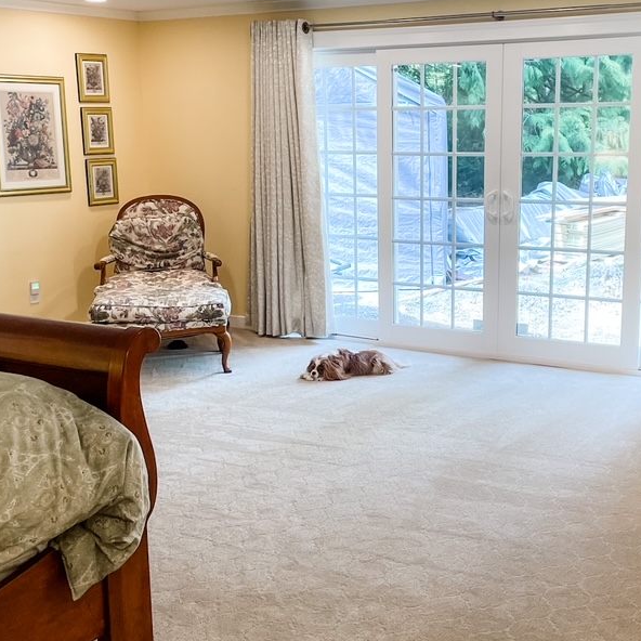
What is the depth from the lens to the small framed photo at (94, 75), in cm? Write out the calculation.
Opposite edges: (91, 54), (94, 101)
Physical size parallel to the image plane: about 33.6 cm
Size in the image = sqrt((94 - 91)^2 + (101 - 54)^2) = 47 px
Focal length: about 970 px
Depth = focal length * physical size / size in the image = 970 * 33.6 / 47 = 693.4 cm
